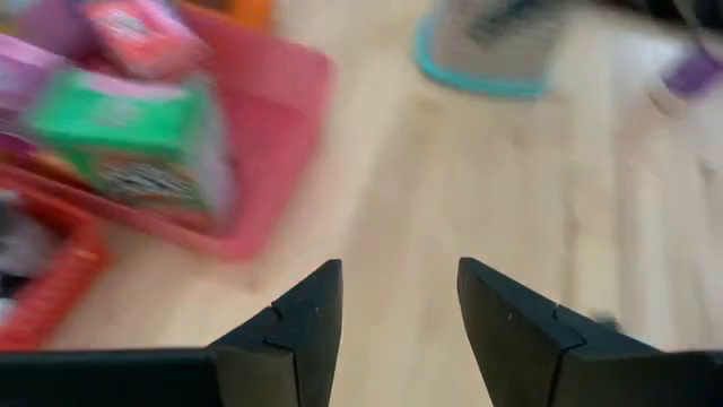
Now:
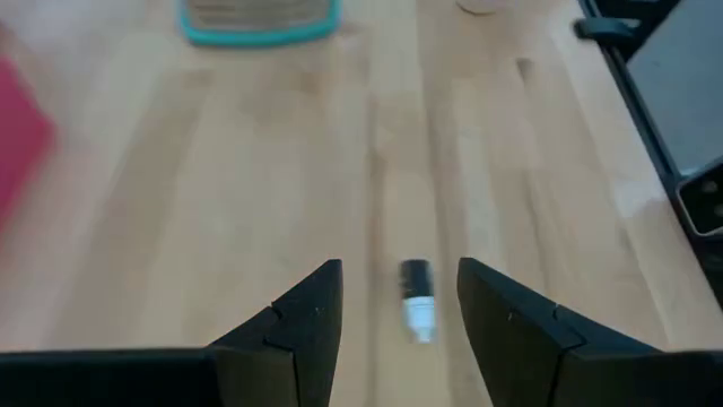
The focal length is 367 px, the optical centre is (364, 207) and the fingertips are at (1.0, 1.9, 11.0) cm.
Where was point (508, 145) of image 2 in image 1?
[686, 240]
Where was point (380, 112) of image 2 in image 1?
[576, 181]
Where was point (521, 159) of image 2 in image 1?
[694, 253]
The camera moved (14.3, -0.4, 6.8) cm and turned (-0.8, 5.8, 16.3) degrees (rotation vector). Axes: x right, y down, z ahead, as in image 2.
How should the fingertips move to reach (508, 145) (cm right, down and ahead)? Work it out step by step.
Same point in image 1: (686, 240)
Lens distortion: small
Corrected for the turn = (686, 240) rotated by (0.8, -5.8, -16.3) degrees = (622, 153)
Parallax in x = 622 − 508 = 114 px
Pixels from centre = 622 − 364 = 258 px
Depth = (focal length × move right − pixels from centre × move ahead) / parallax = (367 × 14.3 − 258 × 6.8) / 114 = (5248.1 − 1754.4) / 114 = 3493.7 / 114 = 30.6 cm
Right of the camera ≈ 12.2 cm
Down from the camera ≈ -5.2 cm
Offset = (right, down, depth) − fingertips = (12.2, -5.2, 30.6) − (1.0, 1.9, 11.0) = (11.2, -7.1, 19.6) cm
If I closed now, would that point be between the fingertips? no
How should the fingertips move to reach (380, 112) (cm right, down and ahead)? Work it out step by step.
Same point in image 1: (576, 181)
Lens distortion: small
Corrected for the turn = (576, 181) rotated by (0.8, -5.8, -16.3) degrees = (514, 127)
Parallax in x = 514 − 380 = 134 px
Pixels from centre = 514 − 364 = 150 px
Depth = (focal length × move right − pixels from centre × move ahead) / parallax = (367 × 14.3 − 150 × 6.8) / 134 = (5248.1 − 1020) / 134 = 4228.1 / 134 = 31.6 cm
Right of the camera = (x − centre x) × depth / focal length = (380 − 364) × 31.6 / 367 = 1.4 cm
Down from the camera = (y − centre y) × depth / focal length = (112 − 207) × 31.6 / 367 = -8.2 cm
Offset = (right, down, depth) − fingertips = (1.4, -8.2, 31.6) − (1.0, 1.9, 11.0) = (0.4, -10.1, 20.6) cm
If I closed now, would that point be between the fingertips? no
